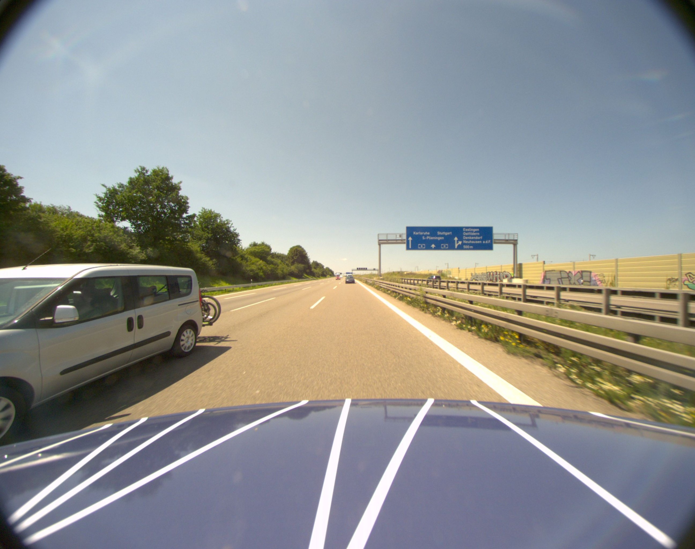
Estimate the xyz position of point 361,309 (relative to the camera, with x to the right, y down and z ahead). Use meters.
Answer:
(0.63, 1.54, 11.74)

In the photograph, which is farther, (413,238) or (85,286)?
(413,238)

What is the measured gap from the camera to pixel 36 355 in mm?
2565

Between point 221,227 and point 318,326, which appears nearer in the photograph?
point 318,326

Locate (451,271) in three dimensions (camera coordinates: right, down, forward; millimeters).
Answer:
(30185, -1643, 71825)

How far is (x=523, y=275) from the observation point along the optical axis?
40153 mm

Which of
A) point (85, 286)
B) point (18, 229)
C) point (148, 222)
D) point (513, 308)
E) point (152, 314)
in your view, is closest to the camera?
point (85, 286)

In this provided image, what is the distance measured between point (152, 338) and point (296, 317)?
20.0 ft

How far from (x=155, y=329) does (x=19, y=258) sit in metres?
19.0

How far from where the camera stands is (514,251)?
40.4 m

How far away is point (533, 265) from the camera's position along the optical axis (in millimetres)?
37825

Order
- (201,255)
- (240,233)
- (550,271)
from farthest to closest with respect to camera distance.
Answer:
(240,233)
(550,271)
(201,255)

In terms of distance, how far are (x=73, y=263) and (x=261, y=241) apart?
61.3m

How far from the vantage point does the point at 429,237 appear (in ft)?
131

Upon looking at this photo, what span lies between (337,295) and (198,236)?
90.3 ft

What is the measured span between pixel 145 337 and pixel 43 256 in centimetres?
2011

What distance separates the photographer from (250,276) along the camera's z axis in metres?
44.2

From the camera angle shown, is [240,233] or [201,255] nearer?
[201,255]

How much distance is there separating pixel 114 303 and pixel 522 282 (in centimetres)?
4136

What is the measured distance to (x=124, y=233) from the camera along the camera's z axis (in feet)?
77.5

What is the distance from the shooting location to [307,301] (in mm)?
15917

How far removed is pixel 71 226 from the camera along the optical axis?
57.7 ft

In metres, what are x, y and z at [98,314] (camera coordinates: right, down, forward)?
(-3.71, 0.54, 3.61)
